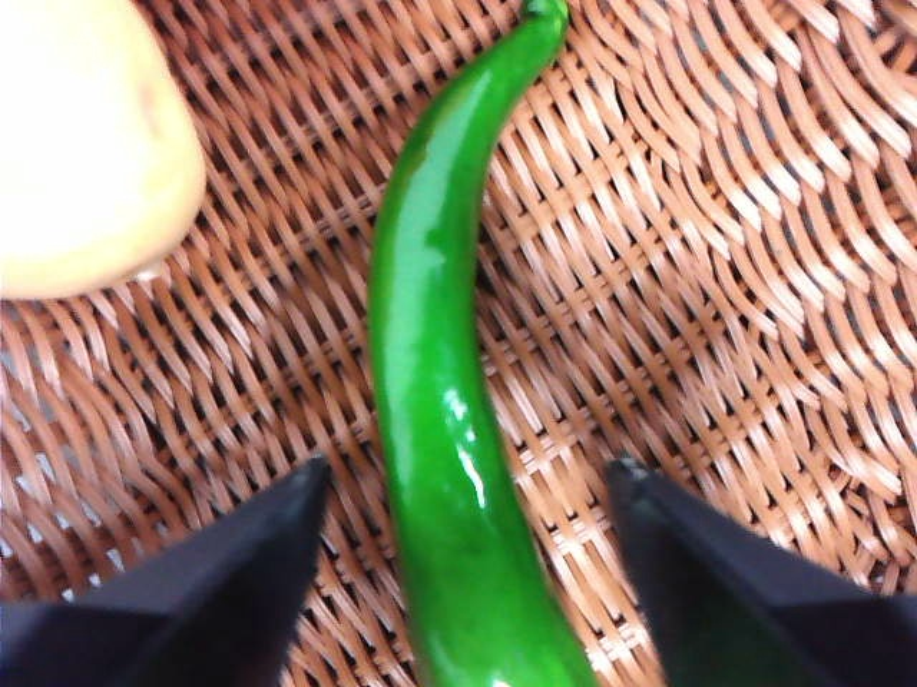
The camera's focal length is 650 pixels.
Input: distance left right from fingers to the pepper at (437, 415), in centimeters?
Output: left: 0.6
